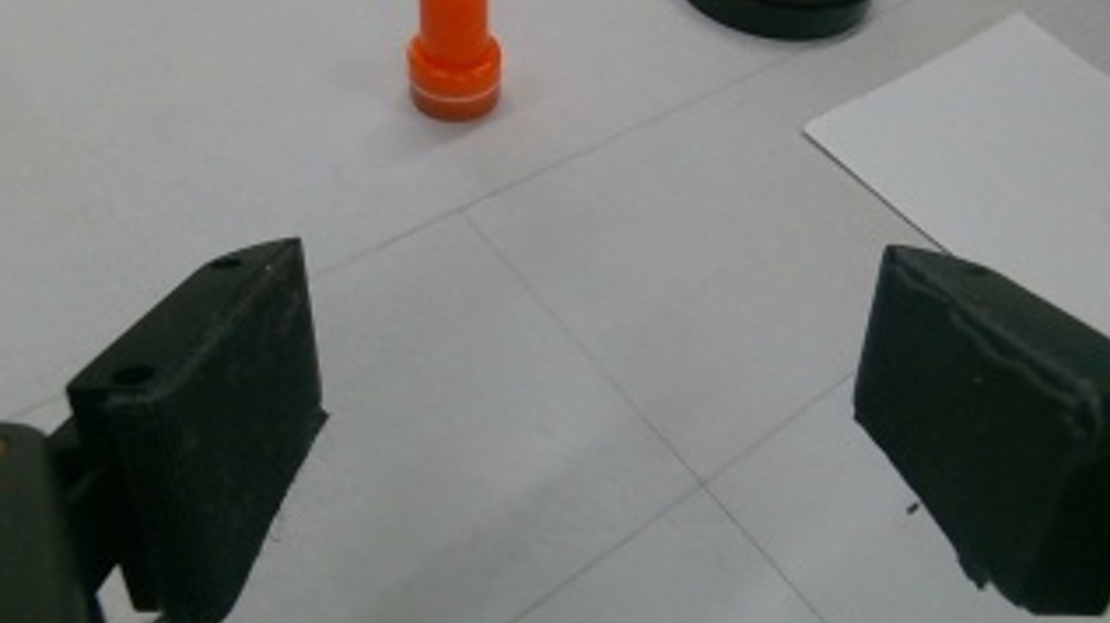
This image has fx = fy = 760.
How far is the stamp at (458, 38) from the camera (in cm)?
20.8
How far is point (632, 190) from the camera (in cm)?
20.1
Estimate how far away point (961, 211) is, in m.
0.205
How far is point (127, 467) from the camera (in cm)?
7.2
